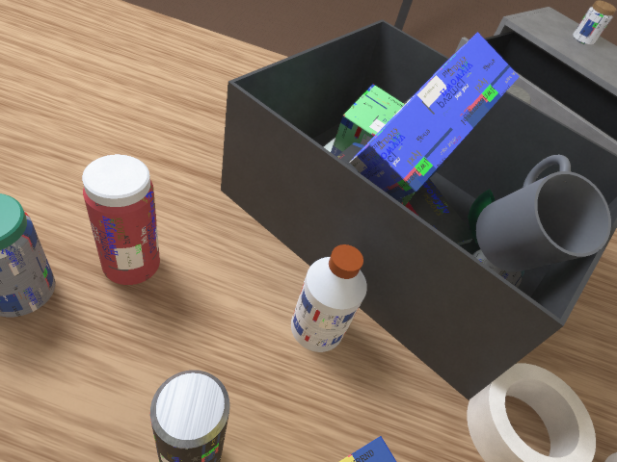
1. quick check: the mug seen at (559, 214) or point (377, 77) closer to cam?
The mug seen at (559, 214)
2. How far from the camera would you say the jar seen at (122, 218) is? No need to be exact.
421 mm
3. Please tell me the depth of the box seen at (435, 119) as seen from the camera. No need to be exact.
474 mm
4. Looking at this photo, what's the depth of point (233, 157)? No need to be exact.
565 mm
5. Depth estimate for point (260, 216), please. No need to be exact.
592 mm
6. How far from the jar seen at (122, 218) is point (545, 38)? No need to be exact.
1258 mm
